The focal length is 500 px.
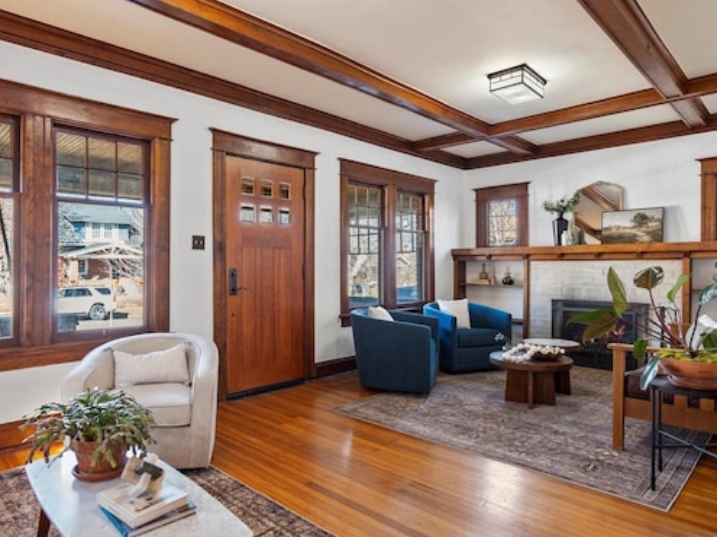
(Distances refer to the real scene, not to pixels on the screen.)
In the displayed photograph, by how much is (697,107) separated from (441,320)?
327 centimetres

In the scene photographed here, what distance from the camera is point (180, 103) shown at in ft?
13.5

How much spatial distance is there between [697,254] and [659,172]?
107cm

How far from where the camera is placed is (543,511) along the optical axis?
2557 mm

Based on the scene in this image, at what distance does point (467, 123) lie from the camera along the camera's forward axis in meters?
5.45

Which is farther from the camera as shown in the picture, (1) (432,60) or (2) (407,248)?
(2) (407,248)

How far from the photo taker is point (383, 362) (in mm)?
4735

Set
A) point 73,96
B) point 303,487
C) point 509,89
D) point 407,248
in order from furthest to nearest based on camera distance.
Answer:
point 407,248, point 509,89, point 73,96, point 303,487

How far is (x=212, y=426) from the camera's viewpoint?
9.54ft

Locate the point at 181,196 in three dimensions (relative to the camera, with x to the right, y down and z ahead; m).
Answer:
(-1.50, -0.61, 4.11)

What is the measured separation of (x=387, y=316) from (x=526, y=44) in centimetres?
272

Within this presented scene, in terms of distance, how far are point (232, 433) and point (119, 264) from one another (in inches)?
63.1

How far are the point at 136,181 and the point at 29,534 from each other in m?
2.61

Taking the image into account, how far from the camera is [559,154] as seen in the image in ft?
22.1

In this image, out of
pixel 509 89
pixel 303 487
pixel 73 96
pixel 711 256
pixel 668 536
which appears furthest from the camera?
pixel 711 256

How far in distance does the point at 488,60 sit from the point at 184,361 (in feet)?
10.8

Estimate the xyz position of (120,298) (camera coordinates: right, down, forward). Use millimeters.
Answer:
(-1898, 244, 3853)

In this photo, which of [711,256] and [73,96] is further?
[711,256]

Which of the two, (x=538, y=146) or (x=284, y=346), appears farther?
(x=538, y=146)

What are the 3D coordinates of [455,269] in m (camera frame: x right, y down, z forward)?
(1.44, 0.02, 7.51)

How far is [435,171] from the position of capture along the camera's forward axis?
280 inches

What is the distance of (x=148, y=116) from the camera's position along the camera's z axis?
3.88 m

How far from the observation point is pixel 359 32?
349cm
